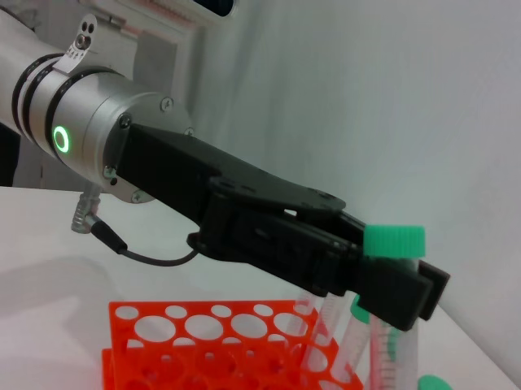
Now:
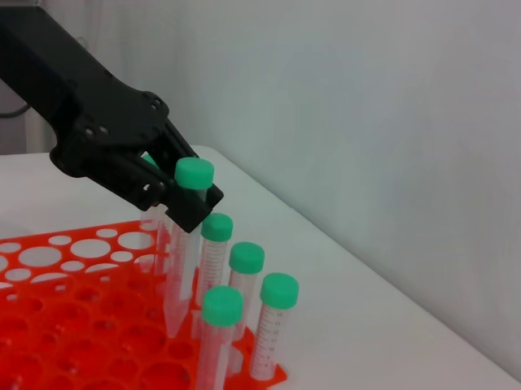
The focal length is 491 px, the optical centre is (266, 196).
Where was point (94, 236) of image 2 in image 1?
[250, 310]
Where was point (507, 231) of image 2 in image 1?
out of view
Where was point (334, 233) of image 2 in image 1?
[484, 343]
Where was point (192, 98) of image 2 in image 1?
[336, 163]
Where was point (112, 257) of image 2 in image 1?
[263, 334]
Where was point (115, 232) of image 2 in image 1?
[269, 309]
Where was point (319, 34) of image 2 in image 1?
[501, 130]
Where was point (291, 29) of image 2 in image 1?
[466, 118]
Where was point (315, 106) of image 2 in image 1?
[483, 202]
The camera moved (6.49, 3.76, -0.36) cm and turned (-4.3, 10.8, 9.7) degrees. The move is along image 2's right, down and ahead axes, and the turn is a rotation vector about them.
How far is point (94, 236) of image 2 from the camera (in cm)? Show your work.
Match in image 1: (250, 310)
Lens distortion: small
Without the rotation = (250, 310) rotated by (4.3, -10.8, -9.7) degrees = (174, 283)
Shift in x = 174 - 94 = 80 px
Pixels from centre = 174 - 266 = -92 px
Depth = (focal length * move right - pixels from centre * move ahead) / shift = (491 * 6.49 - (-92) * (-0.36)) / 80 = (3186.59 - 33.12) / 80 = 3153.47 / 80 = 39.4 cm
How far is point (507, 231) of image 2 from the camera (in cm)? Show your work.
Match in image 1: out of view, so can't triangulate
Depth ≈ 39.9 cm
